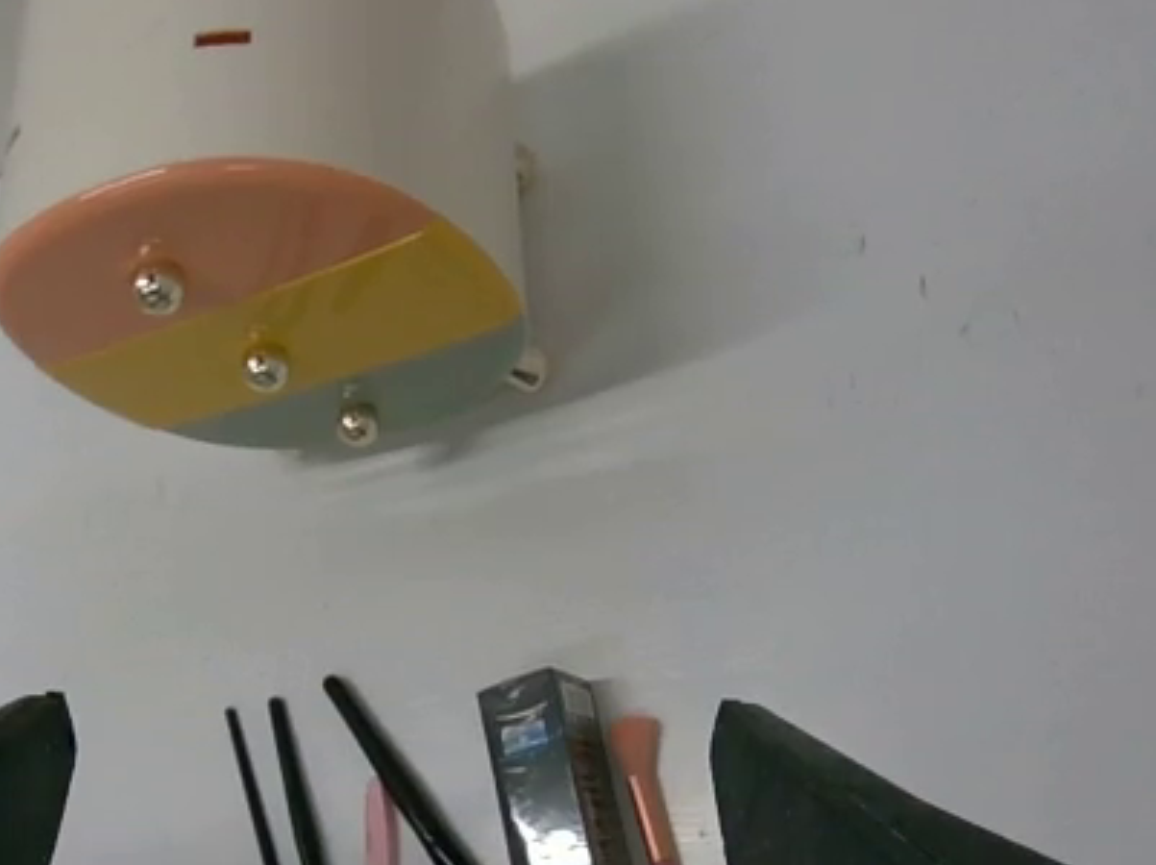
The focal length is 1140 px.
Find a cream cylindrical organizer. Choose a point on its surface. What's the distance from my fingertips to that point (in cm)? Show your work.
Where the fingertips would meet: pixel (384, 728), depth ≈ 14.9 cm
Cream cylindrical organizer: pixel (260, 229), depth ≈ 43.7 cm
Ahead = object depth - fingertip depth = 43.7 - 14.9 = 28.8 cm
Right of the fingertips ≈ -5.9 cm
Down from the fingertips ≈ -15.6 cm
Straight-line distance = √(ahead² + right² + down²) = √(28.8² + (-5.9)² + (-15.6)²) = 33.3 cm
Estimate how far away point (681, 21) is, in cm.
61.4
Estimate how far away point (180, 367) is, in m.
0.53
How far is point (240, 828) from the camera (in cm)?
63.6
